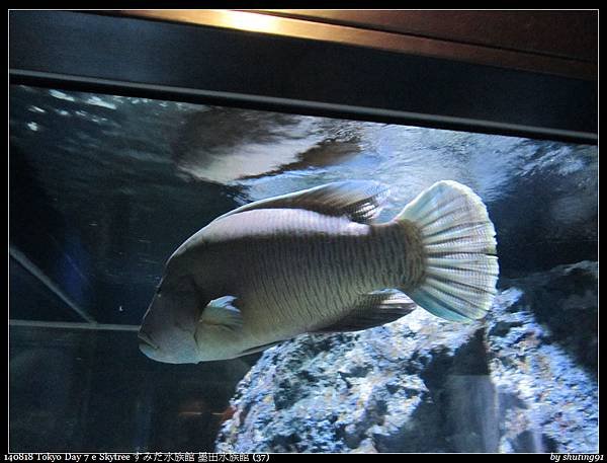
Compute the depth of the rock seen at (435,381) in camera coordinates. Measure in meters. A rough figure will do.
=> It's roughly 1.6 meters from the lens.
